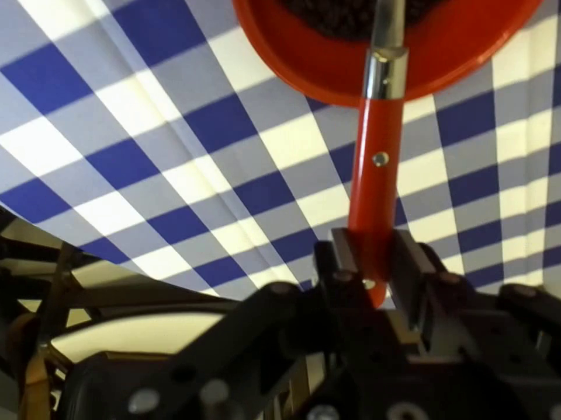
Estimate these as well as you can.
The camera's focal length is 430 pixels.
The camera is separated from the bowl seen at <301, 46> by 10 inches.
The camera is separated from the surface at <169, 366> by 4 inches.
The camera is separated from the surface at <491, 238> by 17 inches.
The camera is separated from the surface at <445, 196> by 15 inches.
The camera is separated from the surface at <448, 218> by 16 inches.
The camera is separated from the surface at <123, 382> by 35 inches.
